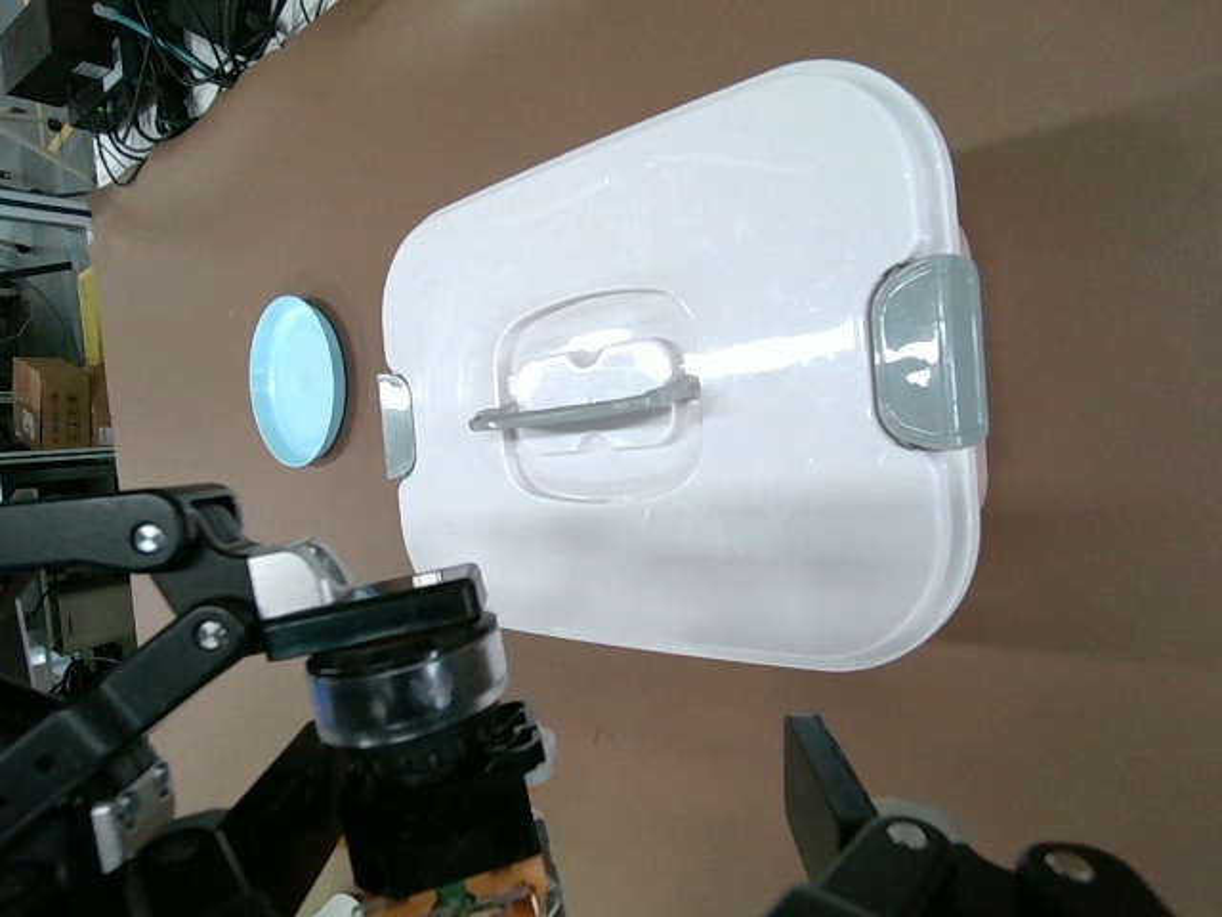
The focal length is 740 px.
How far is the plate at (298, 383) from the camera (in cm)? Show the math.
Real span ~ 18.1 cm
Edges: (297, 298), (297, 467)
Span in pixels = 467 - 298 = 169 px
Distance from the camera = focal length * real span / span in pixels = 740 * 18.1 / 169 = 79.3 cm
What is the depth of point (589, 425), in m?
0.356
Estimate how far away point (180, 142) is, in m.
0.978
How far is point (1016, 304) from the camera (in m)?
0.371
